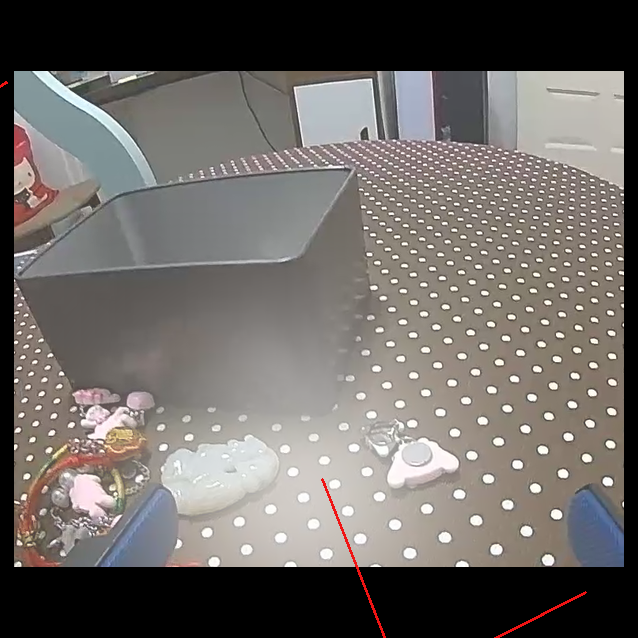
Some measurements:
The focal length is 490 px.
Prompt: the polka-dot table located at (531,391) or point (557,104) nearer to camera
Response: the polka-dot table located at (531,391)

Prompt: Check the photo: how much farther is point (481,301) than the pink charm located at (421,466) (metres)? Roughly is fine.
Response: 0.08 m

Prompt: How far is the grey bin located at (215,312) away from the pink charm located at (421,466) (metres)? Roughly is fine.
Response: 0.09 m

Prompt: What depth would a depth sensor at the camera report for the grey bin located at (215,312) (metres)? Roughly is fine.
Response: 0.17 m

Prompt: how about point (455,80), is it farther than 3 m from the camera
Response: nope

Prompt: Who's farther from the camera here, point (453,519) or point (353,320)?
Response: point (353,320)

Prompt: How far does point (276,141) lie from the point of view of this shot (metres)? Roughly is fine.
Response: 2.24 m

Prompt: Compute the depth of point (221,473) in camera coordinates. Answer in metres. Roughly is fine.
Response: 0.16 m

